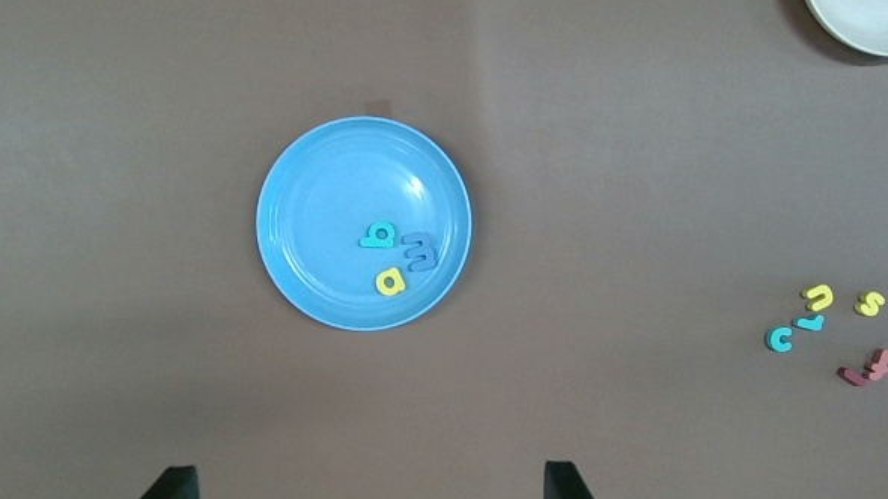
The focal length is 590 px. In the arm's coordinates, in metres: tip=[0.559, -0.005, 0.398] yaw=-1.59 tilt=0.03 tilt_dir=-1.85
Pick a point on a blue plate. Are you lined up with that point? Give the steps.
Blue plate: pixel (361, 173)
Where the gripper would land: (388, 280)
Gap right in the image ≈ -0.023 m
Gap up in the image ≈ 0.103 m
Image right, in the arm's axes = (cos(yaw), sin(yaw)) = (cos(-1.59), sin(-1.59)) = (-0.019, -1.000)
Image up, in the arm's axes = (-sin(yaw), cos(yaw)) = (1.000, -0.019)
Move = gap right × image right + gap up × image up = -0.023 × (-0.019, -1.000) + 0.103 × (1.000, -0.019) = (0.103, 0.021) m
New position = tip + move = (0.559, -0.005) + (0.103, 0.021) = (0.662, 0.016) m
Distance to move = √(0.103² + 0.021²) = 0.105 m
Lined up (within 0.02 m)? 0.105 ≥ 0.02, so no
